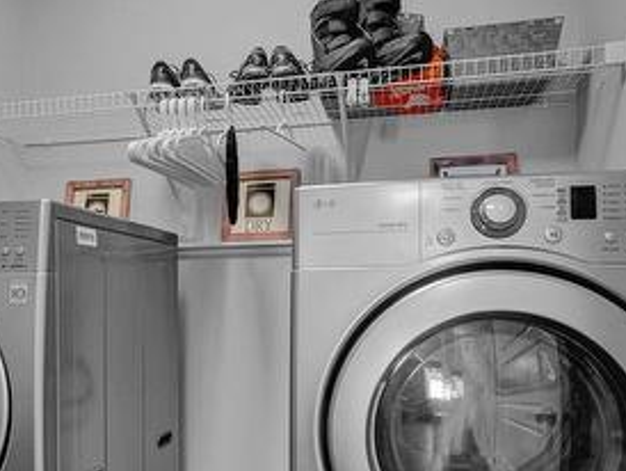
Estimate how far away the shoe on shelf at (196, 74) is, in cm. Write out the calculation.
Edge pixels: (179, 77), (212, 77)
Physical size ~ 10.1 cm
Size in pixels = 212 - 179 = 33 px
Focal length ~ 560 px
Distance from the camera = focal length * physical size / size in pixels = 560 * 10.1 / 33 = 171.4 cm
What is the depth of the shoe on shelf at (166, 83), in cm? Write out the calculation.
Edge pixels: (162, 59), (162, 100)
Physical size ~ 12.6 cm
Size in pixels = 100 - 59 = 41 px
Distance from the camera = focal length * physical size / size in pixels = 560 * 12.6 / 41 = 172.1 cm
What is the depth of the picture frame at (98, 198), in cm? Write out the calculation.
Edge pixels: (64, 198), (131, 198)
Physical size ~ 23.9 cm
Size in pixels = 131 - 64 = 67 px
Distance from the camera = focal length * physical size / size in pixels = 560 * 23.9 / 67 = 199.8 cm
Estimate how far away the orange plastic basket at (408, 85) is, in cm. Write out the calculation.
Edge pixels: (373, 106), (446, 55)
Physical size ~ 24.2 cm
Size in pixels = sqrt((446 - 373)**2 + (106 - 55)**2) = 89 px
Distance from the camera = focal length * physical size / size in pixels = 560 * 24.2 / 89 = 152.3 cm
